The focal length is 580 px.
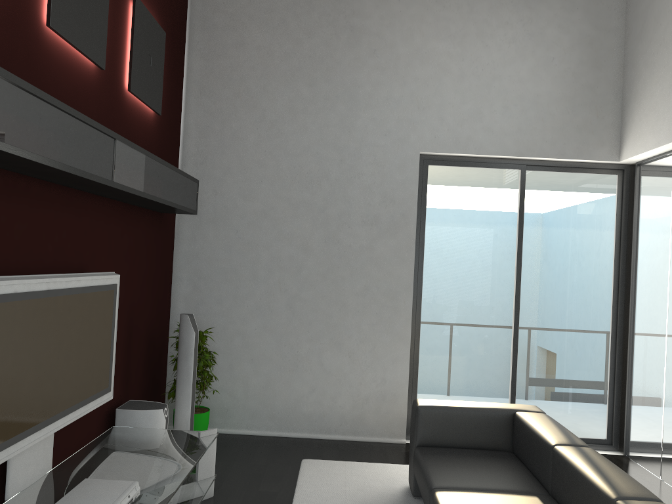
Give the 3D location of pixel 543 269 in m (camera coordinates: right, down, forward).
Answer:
(1.96, 0.16, 5.52)

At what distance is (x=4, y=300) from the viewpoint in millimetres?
2418

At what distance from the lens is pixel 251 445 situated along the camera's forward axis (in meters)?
5.06

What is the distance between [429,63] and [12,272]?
13.3ft

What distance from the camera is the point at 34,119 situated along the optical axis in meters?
2.40

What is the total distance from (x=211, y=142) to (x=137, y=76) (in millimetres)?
1341

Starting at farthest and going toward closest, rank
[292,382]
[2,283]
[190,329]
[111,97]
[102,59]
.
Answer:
1. [292,382]
2. [190,329]
3. [111,97]
4. [102,59]
5. [2,283]

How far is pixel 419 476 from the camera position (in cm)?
367

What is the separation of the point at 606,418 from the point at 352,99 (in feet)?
12.6

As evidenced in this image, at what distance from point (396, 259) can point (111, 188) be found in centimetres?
283

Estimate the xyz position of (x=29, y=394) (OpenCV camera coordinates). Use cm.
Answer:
(-140, 65, 266)

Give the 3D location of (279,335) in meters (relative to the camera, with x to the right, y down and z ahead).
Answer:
(-0.53, 0.78, 5.41)

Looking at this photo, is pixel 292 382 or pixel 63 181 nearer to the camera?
pixel 63 181

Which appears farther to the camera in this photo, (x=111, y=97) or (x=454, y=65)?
(x=454, y=65)

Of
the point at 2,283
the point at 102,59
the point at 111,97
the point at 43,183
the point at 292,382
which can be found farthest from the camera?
the point at 292,382

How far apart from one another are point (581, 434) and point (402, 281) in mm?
2224

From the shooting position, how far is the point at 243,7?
216 inches

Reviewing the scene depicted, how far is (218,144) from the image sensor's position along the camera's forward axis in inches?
215

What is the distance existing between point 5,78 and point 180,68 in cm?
335

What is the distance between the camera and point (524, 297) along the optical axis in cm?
552

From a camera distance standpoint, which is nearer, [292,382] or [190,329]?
[190,329]

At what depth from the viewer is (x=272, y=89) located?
5463mm

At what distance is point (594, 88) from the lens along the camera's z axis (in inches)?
213
